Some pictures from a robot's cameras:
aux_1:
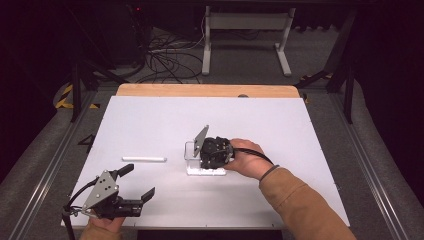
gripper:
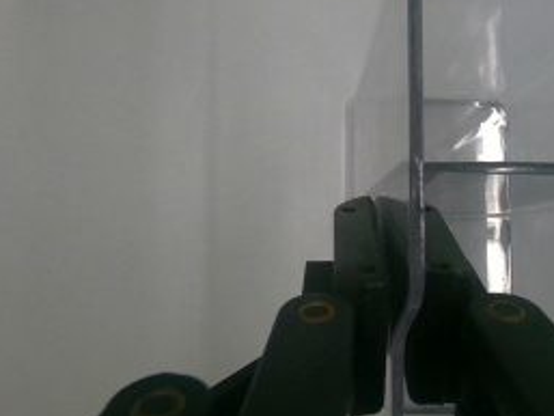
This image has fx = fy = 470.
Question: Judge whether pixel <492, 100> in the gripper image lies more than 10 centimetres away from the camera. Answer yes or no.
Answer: Yes

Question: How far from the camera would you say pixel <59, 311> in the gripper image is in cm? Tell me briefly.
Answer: Somewhere near 17.0 centimetres.

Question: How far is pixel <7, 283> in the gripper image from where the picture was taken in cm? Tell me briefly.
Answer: 17.1 centimetres or so.

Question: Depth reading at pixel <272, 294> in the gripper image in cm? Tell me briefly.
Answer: 16.7 centimetres.

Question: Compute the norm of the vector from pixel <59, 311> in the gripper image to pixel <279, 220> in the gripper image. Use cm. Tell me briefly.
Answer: I get 8.1 centimetres.

